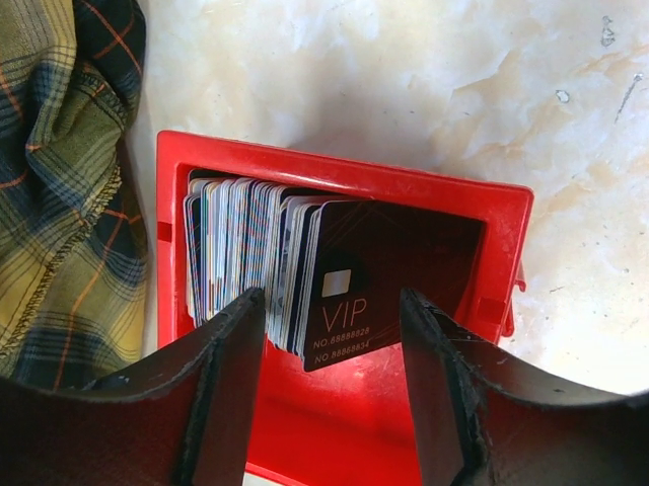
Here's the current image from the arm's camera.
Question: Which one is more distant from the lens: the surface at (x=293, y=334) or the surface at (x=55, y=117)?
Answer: The surface at (x=55, y=117), it's more distant.

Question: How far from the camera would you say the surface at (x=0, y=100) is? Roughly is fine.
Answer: That's 18 centimeters.

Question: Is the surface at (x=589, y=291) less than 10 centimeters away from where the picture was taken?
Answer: nope

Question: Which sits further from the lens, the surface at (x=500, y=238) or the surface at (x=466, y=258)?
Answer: My answer is the surface at (x=466, y=258).

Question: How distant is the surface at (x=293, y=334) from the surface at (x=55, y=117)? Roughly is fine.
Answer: My estimate is 15 centimeters.

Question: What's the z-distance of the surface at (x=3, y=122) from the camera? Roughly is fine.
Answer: Looks like 18 centimeters.

